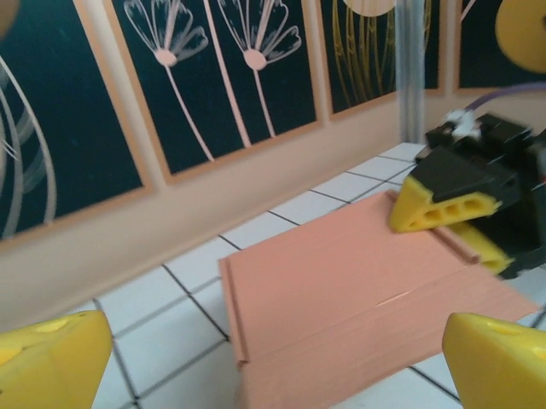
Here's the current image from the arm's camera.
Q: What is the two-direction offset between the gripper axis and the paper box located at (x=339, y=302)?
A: 1.6 inches to the right; 2.7 inches down.
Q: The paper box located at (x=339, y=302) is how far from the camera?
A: Around 8.0 inches.
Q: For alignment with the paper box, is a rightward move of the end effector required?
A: Yes.
